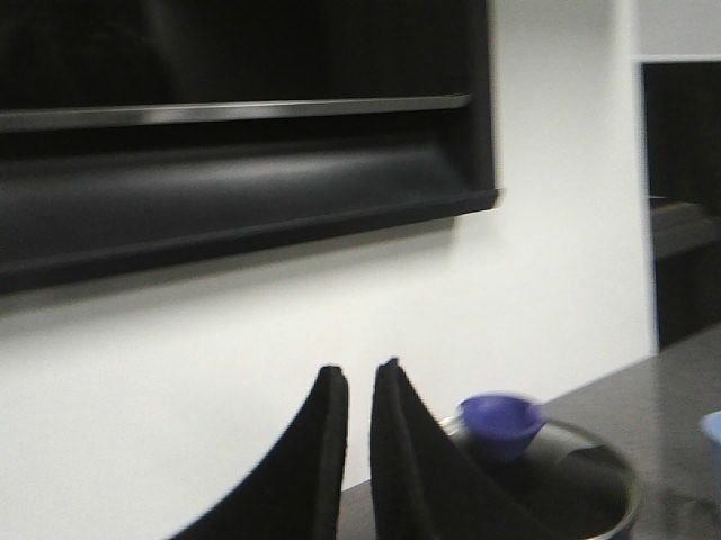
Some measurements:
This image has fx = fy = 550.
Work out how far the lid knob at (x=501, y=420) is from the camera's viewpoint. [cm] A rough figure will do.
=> 39 centimeters
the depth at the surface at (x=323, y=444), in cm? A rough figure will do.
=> 8 centimeters
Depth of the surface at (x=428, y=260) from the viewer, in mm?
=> 661 millimeters
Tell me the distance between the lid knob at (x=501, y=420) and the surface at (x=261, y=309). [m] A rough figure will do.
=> 0.26 meters
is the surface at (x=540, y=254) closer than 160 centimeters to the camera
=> yes
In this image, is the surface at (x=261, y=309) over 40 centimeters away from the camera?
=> yes
